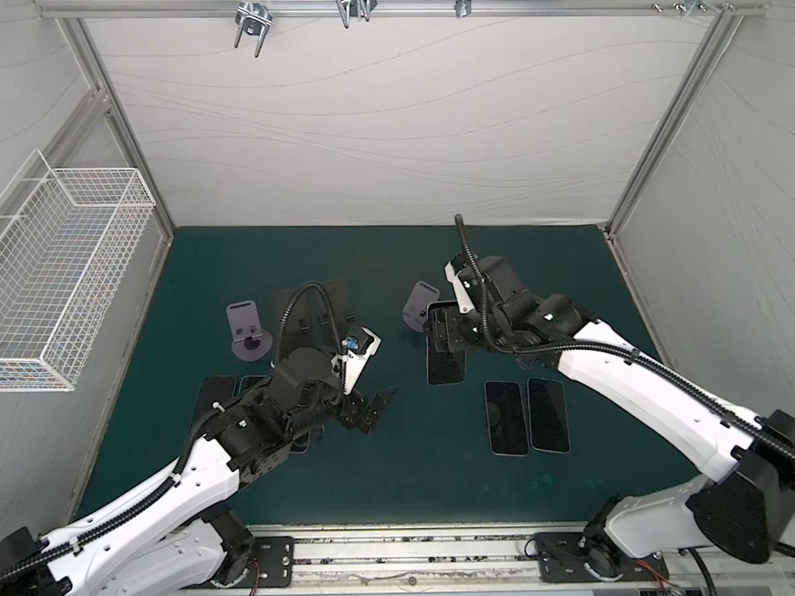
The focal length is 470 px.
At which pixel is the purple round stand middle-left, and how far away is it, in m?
(249, 338), 0.975 m
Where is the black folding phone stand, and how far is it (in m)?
(289, 305), 0.960 m
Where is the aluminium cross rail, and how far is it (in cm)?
(730, 2), 80.7 cm
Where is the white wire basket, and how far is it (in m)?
(27, 300), 0.698 m
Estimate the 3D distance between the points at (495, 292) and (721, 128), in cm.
68.6
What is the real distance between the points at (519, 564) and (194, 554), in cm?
50.8
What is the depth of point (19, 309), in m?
0.689
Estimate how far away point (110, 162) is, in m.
1.012
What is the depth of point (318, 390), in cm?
58.6
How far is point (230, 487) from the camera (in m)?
0.524
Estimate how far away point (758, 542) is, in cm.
42.9
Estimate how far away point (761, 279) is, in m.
0.815
